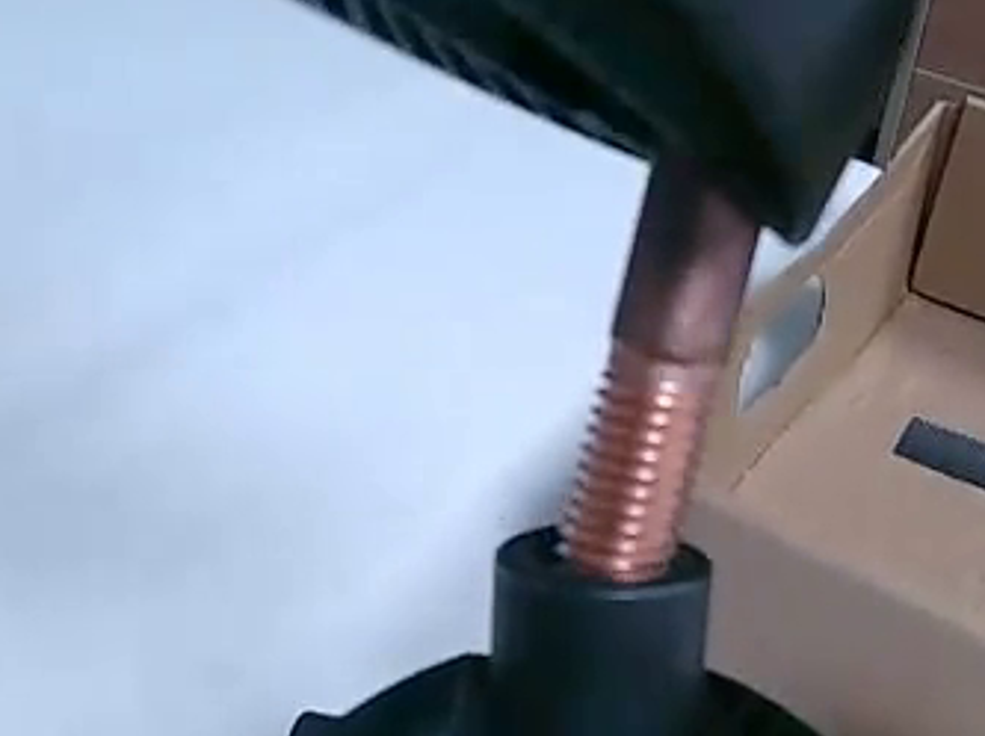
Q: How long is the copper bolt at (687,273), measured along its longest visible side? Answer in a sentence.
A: I'd say 3.5 cm.
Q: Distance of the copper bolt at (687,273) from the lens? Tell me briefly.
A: Maybe 11.1 cm.
